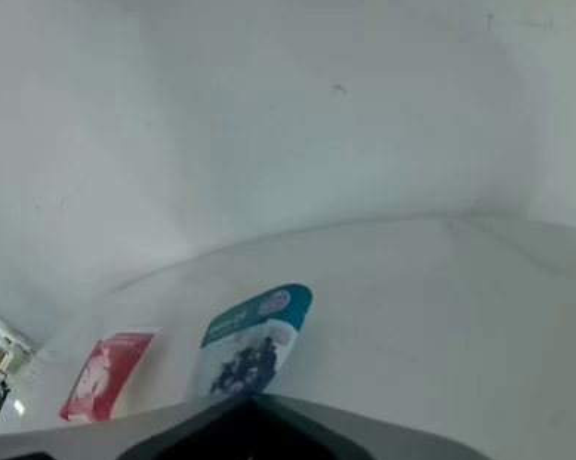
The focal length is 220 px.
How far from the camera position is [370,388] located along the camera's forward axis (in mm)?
105

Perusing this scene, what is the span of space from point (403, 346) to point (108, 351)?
255mm

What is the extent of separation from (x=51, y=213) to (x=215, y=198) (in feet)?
1.078

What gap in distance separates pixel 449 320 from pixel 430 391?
1.90 inches

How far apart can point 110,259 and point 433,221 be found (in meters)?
0.463

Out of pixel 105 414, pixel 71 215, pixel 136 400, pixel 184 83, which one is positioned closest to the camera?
pixel 105 414

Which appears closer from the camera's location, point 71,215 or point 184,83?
point 184,83

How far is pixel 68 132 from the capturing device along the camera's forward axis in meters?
0.202

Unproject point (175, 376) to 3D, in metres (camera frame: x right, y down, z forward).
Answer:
(-0.094, 0.122, 0.146)

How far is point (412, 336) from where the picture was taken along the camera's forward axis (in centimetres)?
12.2

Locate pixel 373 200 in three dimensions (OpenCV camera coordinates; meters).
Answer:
(0.087, -0.032, 0.227)

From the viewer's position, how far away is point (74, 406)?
0.398ft

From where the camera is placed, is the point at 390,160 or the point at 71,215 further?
the point at 71,215

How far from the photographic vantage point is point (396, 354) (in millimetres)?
116

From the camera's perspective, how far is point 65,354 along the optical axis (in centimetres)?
23.0

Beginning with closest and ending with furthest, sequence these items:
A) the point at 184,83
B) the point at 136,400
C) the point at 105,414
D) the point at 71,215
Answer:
1. the point at 105,414
2. the point at 136,400
3. the point at 184,83
4. the point at 71,215

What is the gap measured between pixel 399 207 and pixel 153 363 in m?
0.293

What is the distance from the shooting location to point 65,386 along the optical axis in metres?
0.168

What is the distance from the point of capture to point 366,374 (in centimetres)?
11.2

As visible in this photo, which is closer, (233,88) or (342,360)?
(342,360)

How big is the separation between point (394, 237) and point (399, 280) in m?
0.050

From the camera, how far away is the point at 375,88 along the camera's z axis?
0.176 meters

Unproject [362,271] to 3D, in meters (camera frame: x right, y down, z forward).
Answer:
(0.061, 0.032, 0.178)
